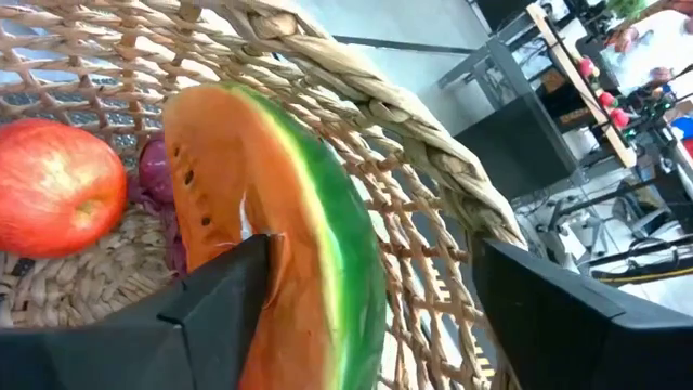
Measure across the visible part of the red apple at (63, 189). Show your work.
Real size ≈ 7.3 cm
Edge pixels: (63, 124), (63, 257)
Size in the image = 257 - 124 = 133 px
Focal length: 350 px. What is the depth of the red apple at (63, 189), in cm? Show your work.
Distance = focal length × real size / size in the image = 350 × 7.3 / 133 = 19.2 cm
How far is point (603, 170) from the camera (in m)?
2.31
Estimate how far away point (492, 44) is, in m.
2.48
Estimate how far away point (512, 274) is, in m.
0.08
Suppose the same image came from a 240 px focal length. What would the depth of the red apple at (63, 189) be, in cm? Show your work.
Distance = focal length × real size / size in the image = 240 × 7.3 / 133 = 13.2 cm
